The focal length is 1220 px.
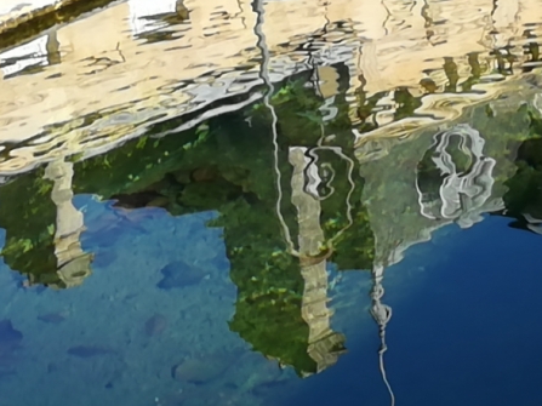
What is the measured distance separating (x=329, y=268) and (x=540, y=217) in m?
0.83

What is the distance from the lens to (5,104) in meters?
5.15

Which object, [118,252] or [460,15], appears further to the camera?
[460,15]

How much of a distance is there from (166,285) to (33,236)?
59cm

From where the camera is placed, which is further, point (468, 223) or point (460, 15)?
point (460, 15)

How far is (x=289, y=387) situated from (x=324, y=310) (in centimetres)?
38

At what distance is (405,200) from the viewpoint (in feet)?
15.2

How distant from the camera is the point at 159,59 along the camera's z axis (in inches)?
213

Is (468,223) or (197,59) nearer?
(468,223)

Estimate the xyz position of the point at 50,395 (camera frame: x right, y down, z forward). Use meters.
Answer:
(-0.70, 0.61, 3.94)

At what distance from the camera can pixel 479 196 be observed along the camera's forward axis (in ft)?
15.2

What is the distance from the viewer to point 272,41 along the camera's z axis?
553cm

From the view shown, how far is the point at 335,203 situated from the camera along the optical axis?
15.3 ft

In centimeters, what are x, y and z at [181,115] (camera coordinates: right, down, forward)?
(-37, -36, 505)

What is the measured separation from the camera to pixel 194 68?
5348 mm

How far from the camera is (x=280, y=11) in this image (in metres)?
5.76

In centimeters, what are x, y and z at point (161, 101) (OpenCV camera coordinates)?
(-46, -43, 514)

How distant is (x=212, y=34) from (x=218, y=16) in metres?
0.18

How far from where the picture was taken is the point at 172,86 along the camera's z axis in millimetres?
5226

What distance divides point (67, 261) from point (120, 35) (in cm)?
146

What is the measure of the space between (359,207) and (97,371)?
3.98 ft
